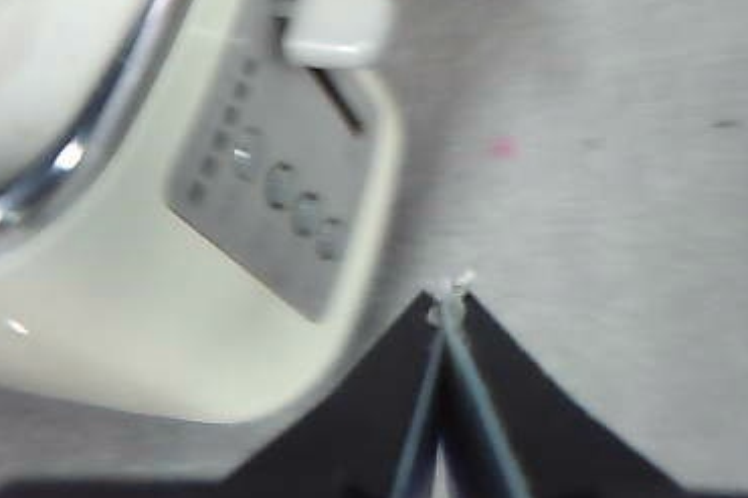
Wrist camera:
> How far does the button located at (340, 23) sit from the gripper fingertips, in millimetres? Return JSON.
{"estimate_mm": 143}
